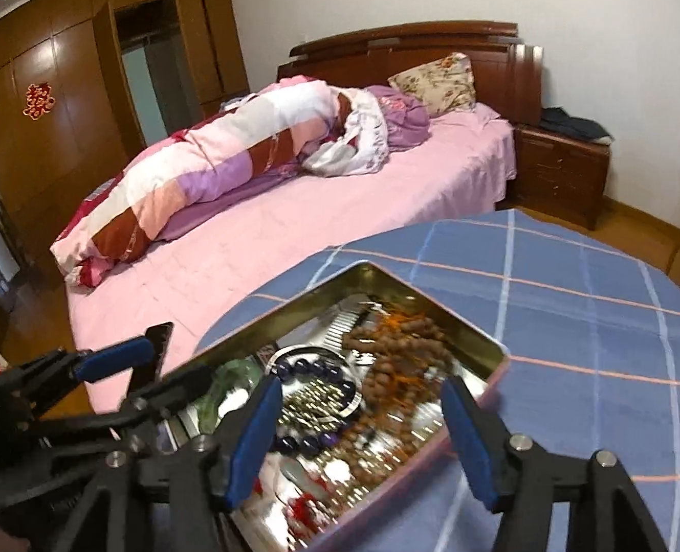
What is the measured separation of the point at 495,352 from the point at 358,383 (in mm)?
93

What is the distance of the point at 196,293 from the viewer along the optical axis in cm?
59.2

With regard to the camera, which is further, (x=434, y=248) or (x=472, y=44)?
(x=472, y=44)

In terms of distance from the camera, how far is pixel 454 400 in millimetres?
96

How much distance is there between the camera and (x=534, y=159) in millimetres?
1295

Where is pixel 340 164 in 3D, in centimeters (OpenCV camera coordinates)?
(-0.3, -34.8, 93.5)

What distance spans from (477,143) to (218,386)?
4.193ft

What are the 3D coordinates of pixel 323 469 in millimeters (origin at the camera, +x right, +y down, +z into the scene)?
(-12, 120, 169)

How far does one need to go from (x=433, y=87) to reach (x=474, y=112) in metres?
0.249

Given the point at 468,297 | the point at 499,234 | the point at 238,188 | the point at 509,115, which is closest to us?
the point at 468,297

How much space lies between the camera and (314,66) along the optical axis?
2008 mm

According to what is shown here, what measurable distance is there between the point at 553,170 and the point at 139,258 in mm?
1781

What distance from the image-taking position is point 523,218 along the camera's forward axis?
34.2 cm

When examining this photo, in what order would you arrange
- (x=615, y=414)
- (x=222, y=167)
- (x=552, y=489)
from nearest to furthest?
(x=552, y=489) < (x=615, y=414) < (x=222, y=167)

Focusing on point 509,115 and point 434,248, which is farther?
point 509,115

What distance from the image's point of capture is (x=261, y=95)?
0.862 m

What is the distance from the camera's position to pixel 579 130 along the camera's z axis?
3.713 ft

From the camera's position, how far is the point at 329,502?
14.7cm

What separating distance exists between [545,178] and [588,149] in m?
0.304

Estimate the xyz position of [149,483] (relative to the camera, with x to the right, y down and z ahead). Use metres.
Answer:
(-0.053, 0.054, 0.059)

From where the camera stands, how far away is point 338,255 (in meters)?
0.340

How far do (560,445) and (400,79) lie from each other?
1.865m

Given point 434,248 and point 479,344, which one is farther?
point 434,248
